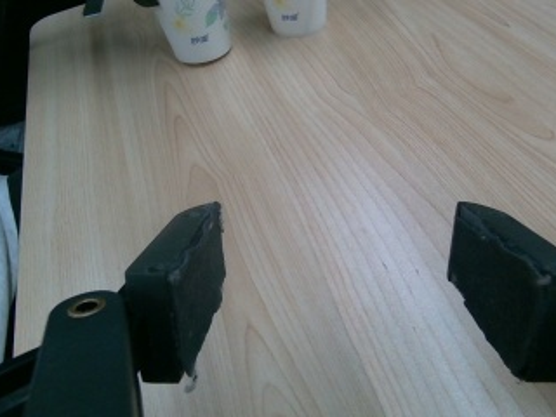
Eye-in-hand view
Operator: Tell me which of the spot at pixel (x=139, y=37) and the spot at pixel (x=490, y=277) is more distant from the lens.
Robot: The spot at pixel (x=139, y=37)
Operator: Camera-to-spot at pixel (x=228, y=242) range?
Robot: Around 234 millimeters
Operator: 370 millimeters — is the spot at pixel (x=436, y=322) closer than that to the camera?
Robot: Yes
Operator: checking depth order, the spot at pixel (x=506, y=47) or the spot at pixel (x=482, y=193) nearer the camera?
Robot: The spot at pixel (x=482, y=193)
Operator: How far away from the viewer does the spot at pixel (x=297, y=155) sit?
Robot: Around 262 millimeters
